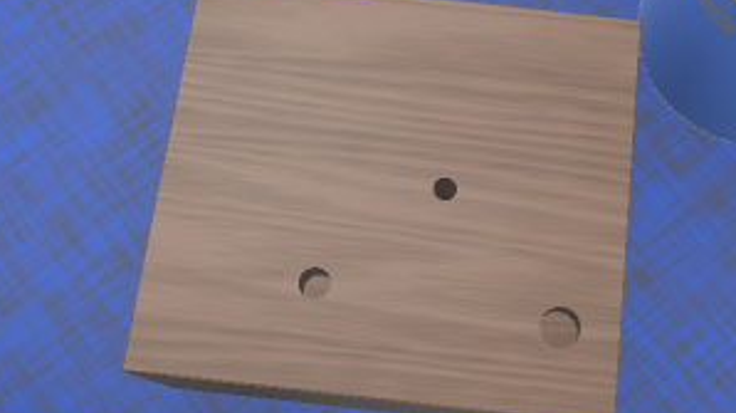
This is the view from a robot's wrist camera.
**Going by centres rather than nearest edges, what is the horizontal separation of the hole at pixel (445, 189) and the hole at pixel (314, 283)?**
3.5 cm

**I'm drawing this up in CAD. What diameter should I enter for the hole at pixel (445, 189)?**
0.5 cm

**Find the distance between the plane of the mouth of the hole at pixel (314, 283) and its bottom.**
0.8 cm

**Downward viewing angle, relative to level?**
74 degrees

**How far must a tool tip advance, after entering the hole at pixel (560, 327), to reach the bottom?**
0.7 cm

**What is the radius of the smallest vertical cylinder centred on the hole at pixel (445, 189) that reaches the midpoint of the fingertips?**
5.9 cm

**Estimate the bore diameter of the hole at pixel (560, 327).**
0.9 cm

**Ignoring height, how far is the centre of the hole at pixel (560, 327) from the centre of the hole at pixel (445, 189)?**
4.0 cm

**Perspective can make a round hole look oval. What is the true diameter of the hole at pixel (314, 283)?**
0.7 cm

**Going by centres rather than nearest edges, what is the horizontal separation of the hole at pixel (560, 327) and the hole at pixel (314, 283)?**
5.4 cm

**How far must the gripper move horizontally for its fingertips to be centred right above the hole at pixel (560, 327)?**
4.5 cm

